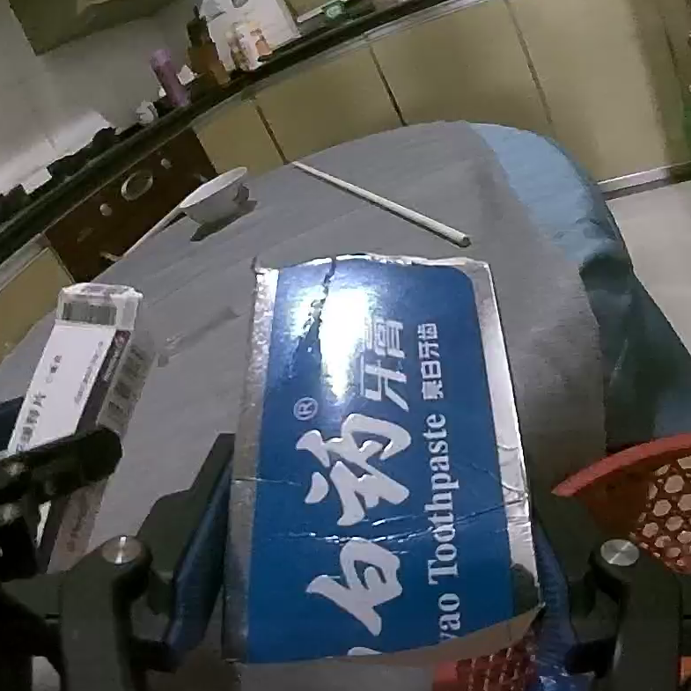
Teleop here, how wide is the toothpaste box at (380, 503) so I can set the jaws? In m, please.
0.053 metres
Tell me how far into the scene the toothpaste box at (380, 503) sits, measured from the camera. In m, please.
0.089 metres
please estimate depth for the red basket
In m, please.
0.258 metres
